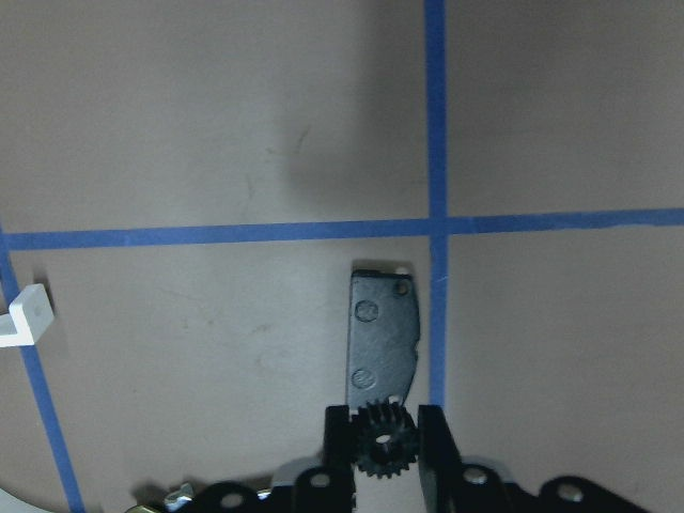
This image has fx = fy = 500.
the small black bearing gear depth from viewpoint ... 15.8 centimetres
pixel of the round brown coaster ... Round brown coaster not found
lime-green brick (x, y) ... No lime-green brick visible
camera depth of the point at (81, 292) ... 28.0 centimetres
